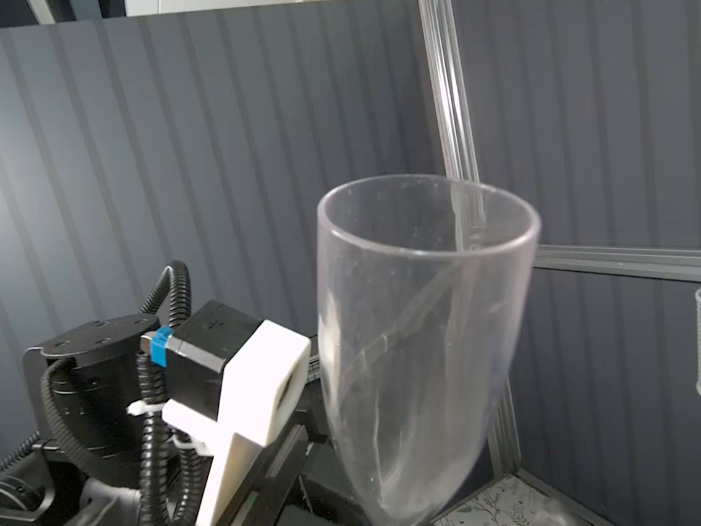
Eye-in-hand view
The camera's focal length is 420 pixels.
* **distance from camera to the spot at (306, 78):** 71 centimeters
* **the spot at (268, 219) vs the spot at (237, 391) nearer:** the spot at (237, 391)
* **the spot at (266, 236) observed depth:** 69 centimeters
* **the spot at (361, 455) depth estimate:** 12 centimeters
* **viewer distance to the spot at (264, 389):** 13 centimeters
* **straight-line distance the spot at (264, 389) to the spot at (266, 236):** 58 centimeters
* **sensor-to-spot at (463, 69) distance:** 81 centimeters
